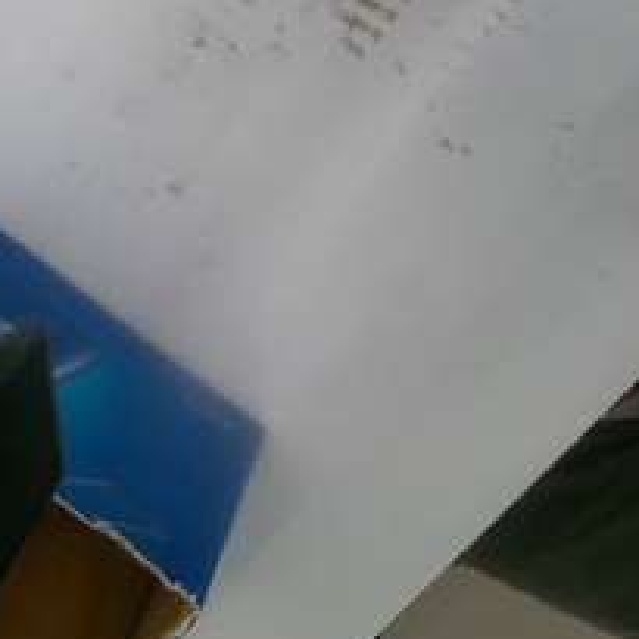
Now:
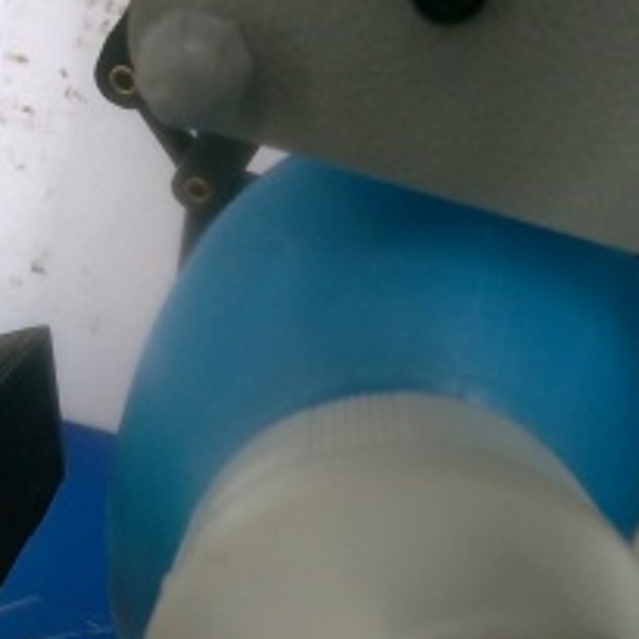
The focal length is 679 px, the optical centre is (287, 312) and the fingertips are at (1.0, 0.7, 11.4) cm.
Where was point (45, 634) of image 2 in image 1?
[115, 519]
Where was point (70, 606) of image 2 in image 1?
[136, 500]
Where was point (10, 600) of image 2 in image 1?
[86, 478]
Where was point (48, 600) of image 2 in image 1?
[119, 486]
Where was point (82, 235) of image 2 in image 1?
[230, 176]
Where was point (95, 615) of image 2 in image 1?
[156, 520]
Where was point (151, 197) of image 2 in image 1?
[306, 168]
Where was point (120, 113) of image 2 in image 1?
[313, 85]
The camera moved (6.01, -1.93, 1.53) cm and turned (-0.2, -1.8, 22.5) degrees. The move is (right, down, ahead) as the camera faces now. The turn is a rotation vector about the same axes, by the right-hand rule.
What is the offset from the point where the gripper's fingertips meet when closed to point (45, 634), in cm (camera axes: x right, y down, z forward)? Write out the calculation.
In image 1: (115, 519)
Lens distortion: small
With the camera's turn undone = (115, 519) rotated by (0.2, 1.8, -22.5) degrees = (228, 561)
Disparity in x = 228 - 45 = 183 px
Pixels from centre = 228 - 287 = -59 px
Depth = (focal length * move right - pixels from centre * move ahead) / disparity = (679 * 6.01 - (-59) * 1.53) / 183 = (4080.79 - (-90.27)) / 183 = 4171.06 / 183 = 22.8 cm
Right of the camera = (x - centre x) * depth / focal length = (45 - 287) * 22.8 / 679 = -8.1 cm
Down from the camera = (y - centre y) * depth / focal length = (634 - 312) * 22.8 / 679 = 10.8 cm
Offset = (right, down, depth) - fingertips = (-8.1, 10.8, 22.8) - (1.0, 0.7, 11.4) = (-9.1, 10.1, 11.4) cm
Between the fingers? no
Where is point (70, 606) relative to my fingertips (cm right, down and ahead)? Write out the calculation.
In image 1: (136, 500)
Lens distortion: small
With the camera's turn undone = (136, 500) rotated by (0.2, 1.8, -22.5) degrees = (240, 536)
Disparity in x = 240 - 70 = 170 px
Pixels from centre = 240 - 287 = -47 px
Depth = (focal length * move right - pixels from centre * move ahead) / disparity = (679 * 6.01 - (-47) * 1.53) / 170 = (4080.79 - (-71.91)) / 170 = 4152.7 / 170 = 24.4 cm
Right of the camera = (x - centre x) * depth / focal length = (70 - 287) * 24.4 / 679 = -7.8 cm
Down from the camera = (y - centre y) * depth / focal length = (606 - 312) * 24.4 / 679 = 10.6 cm
Offset = (right, down, depth) - fingertips = (-7.8, 10.6, 24.4) - (1.0, 0.7, 11.4) = (-8.8, 9.9, 13.0) cm
Between the fingers? no
